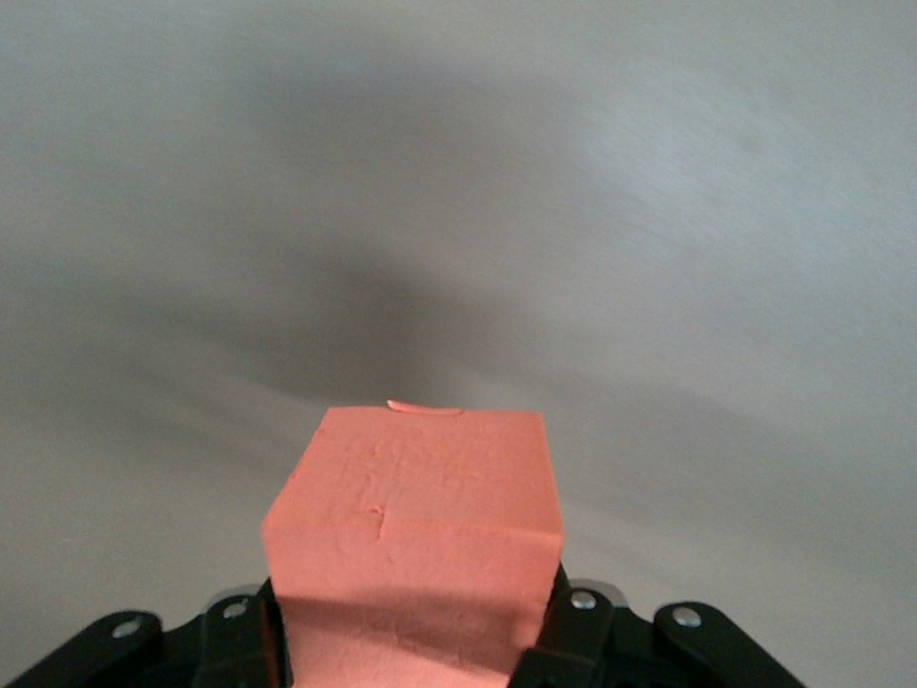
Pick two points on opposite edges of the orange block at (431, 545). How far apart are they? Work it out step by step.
Real span ≈ 6.0 cm
Opposite edges: (265, 545), (560, 545)
Apparent span = 560 - 265 = 295 px
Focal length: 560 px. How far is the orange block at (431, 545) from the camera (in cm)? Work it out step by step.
Depth = focal length * real span / apparent span = 560 * 6.0 / 295 = 11.4 cm
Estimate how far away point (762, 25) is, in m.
0.20
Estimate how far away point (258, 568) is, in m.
0.31
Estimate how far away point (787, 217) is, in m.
0.23
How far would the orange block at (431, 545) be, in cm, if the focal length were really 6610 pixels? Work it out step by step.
Depth = focal length * real span / apparent span = 6610 * 6.0 / 295 = 134.4 cm
